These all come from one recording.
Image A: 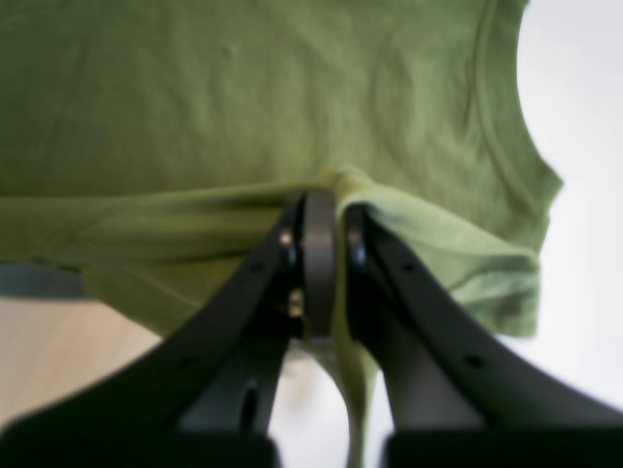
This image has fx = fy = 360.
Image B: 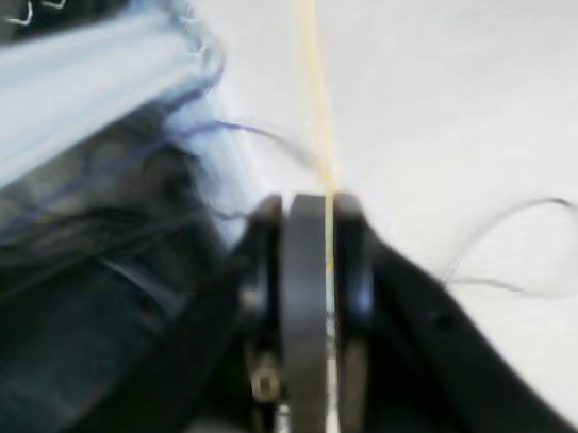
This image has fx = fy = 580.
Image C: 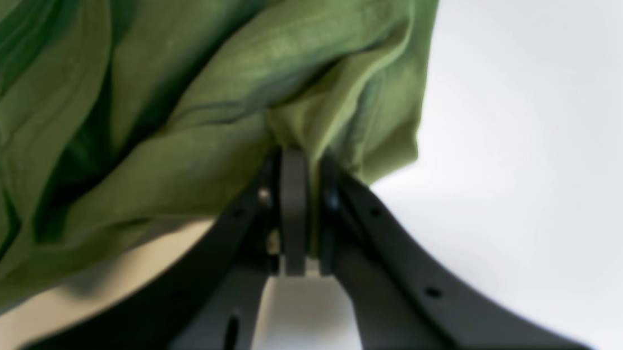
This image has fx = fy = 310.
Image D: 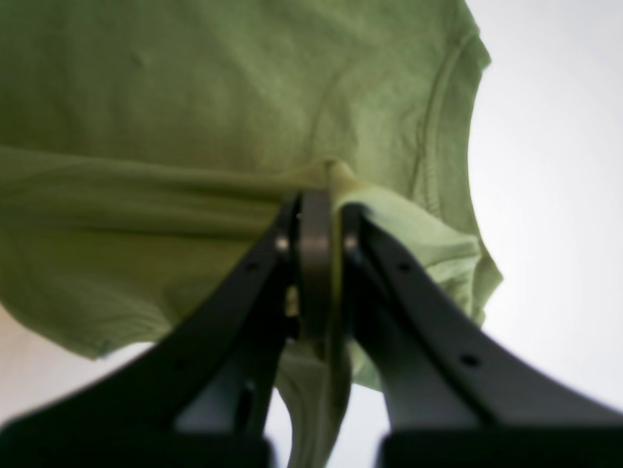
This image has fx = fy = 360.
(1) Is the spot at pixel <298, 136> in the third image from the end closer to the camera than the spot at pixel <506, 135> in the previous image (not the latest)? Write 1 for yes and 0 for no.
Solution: 0
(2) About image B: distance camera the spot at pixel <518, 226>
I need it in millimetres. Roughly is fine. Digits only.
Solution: 346
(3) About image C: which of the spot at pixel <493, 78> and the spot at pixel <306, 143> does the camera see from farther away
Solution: spot at pixel <493, 78>
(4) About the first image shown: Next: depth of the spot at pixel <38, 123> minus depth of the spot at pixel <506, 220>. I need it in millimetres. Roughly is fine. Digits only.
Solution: 92
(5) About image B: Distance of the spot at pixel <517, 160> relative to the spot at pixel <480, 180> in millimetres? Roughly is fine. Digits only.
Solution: 24
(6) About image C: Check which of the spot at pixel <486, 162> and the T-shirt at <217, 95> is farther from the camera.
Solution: spot at pixel <486, 162>
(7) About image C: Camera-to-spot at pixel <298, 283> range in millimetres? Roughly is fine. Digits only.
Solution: 136
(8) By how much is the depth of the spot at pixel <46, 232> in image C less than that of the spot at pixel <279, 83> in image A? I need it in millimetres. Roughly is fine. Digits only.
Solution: 158
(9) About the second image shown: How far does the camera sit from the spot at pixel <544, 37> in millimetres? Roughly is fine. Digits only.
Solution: 315
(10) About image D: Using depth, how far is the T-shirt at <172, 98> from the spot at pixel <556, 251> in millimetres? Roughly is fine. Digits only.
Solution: 253
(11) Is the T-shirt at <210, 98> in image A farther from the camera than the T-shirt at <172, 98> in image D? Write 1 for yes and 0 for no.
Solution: 1
